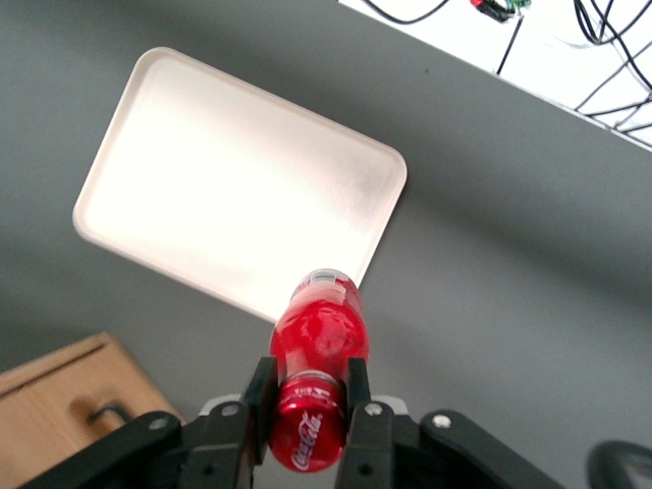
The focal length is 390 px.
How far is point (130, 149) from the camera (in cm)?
50.0
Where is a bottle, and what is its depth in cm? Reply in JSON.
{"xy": [320, 331], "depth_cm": 16.1}
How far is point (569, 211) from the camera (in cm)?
51.8
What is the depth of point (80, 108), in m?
0.498
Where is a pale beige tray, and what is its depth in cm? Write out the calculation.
Pixel: (225, 187)
Endpoints: (106, 134), (373, 253)
Span in the image = √((373 − 106)² + (253 − 134)²) = 292 px
Actual span ≈ 37.5 cm
Distance = focal length × actual span ÷ span in the image = 390 × 37.5 ÷ 292 = 50.1 cm
